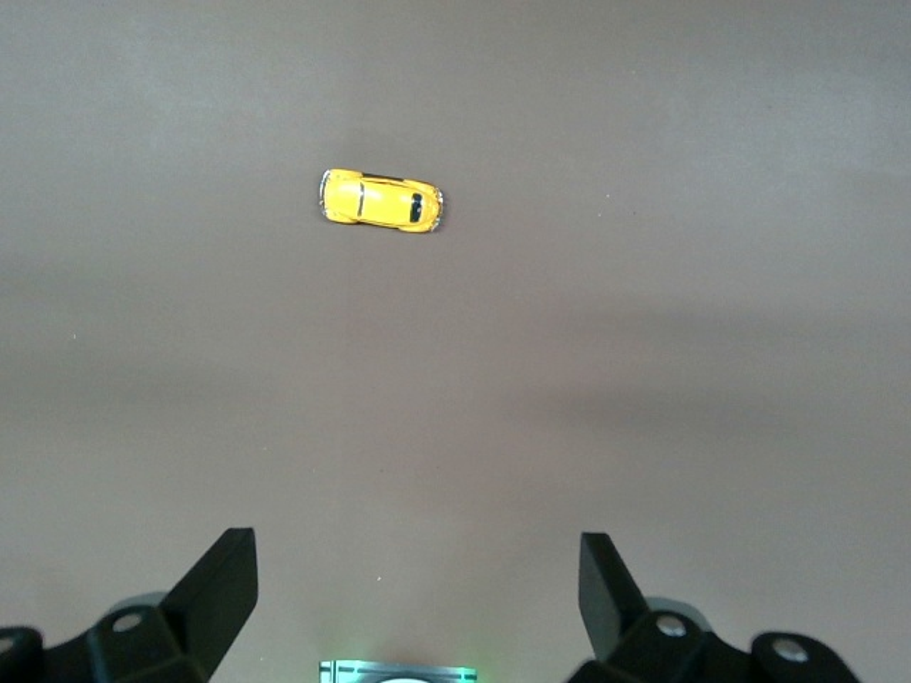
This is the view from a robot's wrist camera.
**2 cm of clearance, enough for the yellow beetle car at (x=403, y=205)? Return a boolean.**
False

